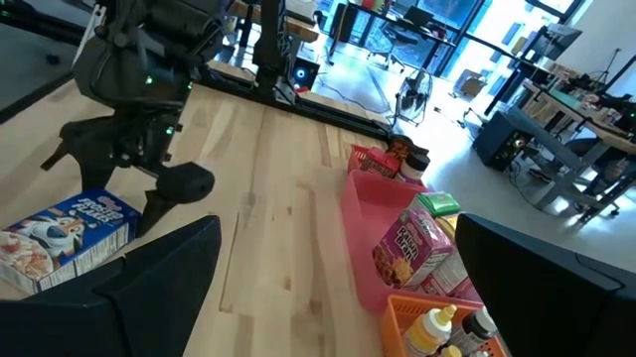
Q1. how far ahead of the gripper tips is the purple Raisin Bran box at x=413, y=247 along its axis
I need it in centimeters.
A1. Approx. 27.7cm

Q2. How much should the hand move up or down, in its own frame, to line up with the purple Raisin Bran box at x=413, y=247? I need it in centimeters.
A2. 18.6cm down

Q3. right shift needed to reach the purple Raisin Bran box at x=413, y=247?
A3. Yes

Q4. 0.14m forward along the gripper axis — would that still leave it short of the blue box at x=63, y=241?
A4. Yes

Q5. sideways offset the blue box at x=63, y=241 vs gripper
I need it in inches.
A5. 10.6in left

